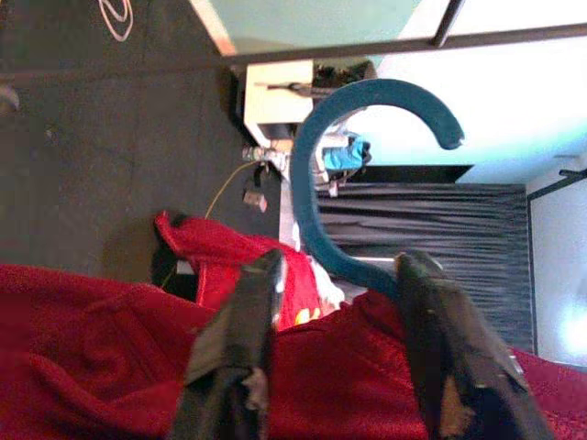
A string stretched from the surface at (68, 229) to the surface at (378, 291) would measure 999mm.
With the surface at (191, 385) set to zero depth, the surface at (68, 229) sits at 846mm.
The range from the camera to the surface at (21, 118) is 821mm.
As the crow flies, the surface at (390, 307) to the surface at (21, 118) is 987mm.
The photo places the surface at (187, 386) at a depth of 66mm.
Measured point to point, the surface at (365, 273) and the surface at (187, 386) are 50mm apart.
Relative to the camera, the surface at (378, 291) sits at a depth of 94mm.
